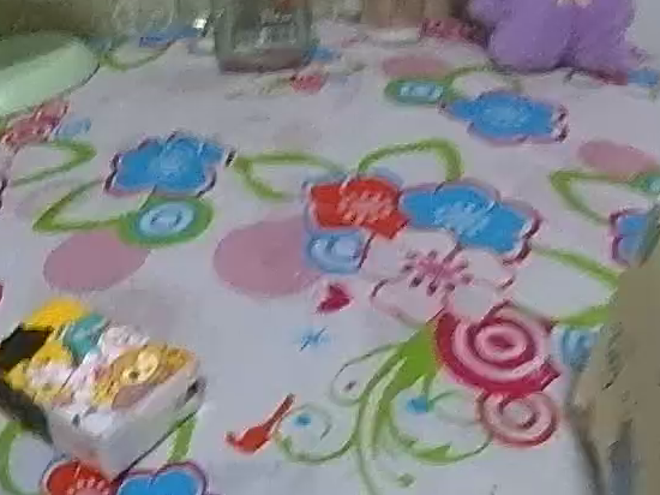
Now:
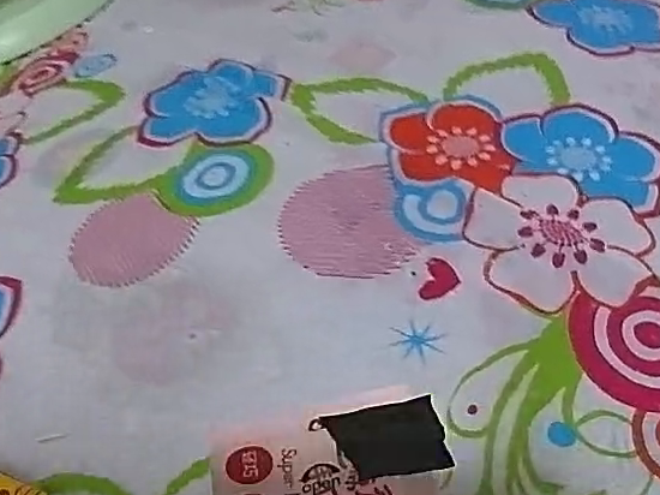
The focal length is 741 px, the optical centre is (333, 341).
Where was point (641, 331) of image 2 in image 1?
[493, 339]
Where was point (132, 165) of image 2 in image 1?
[99, 207]
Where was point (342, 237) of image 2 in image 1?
[262, 266]
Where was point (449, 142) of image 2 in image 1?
[357, 203]
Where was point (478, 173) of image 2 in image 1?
[376, 226]
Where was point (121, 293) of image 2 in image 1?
[83, 298]
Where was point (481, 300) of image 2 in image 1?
[366, 314]
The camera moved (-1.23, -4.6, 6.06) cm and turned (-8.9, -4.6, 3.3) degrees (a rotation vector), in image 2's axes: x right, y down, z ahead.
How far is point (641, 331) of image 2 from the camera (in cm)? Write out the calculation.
Same point in image 1: (493, 339)
Lens distortion: too large to triangulate
Depth ~ 22.0 cm
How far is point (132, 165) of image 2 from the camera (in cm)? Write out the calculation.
Same point in image 1: (99, 207)
Lens distortion: too large to triangulate
Depth ~ 31.3 cm
